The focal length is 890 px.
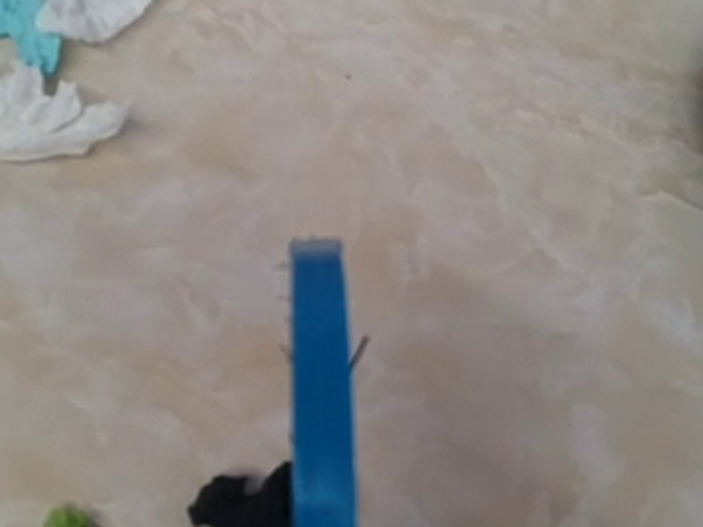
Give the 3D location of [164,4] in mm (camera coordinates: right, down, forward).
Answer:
(-67, -94, 310)

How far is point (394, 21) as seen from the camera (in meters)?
0.328

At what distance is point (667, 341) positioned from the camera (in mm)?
286

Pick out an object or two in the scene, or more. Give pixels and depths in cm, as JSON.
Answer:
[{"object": "brush", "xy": [322, 454], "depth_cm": 10.9}]

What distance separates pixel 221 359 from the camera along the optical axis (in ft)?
0.820

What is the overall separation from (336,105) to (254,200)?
0.050 metres

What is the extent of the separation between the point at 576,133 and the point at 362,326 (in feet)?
0.388

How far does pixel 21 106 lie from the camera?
259mm

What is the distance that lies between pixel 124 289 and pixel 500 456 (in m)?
0.120

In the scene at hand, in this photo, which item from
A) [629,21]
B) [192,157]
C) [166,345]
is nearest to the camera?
[166,345]

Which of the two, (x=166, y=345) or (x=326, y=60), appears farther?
(x=326, y=60)

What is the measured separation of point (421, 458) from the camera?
0.815 feet

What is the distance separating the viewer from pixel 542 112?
32.2 cm

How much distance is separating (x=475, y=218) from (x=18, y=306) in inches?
5.81

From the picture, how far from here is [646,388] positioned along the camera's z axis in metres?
0.275

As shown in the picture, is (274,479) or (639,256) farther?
(639,256)

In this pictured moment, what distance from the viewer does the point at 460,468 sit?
24.9cm

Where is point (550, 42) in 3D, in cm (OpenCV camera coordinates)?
(7.8, -8.7, 34.1)
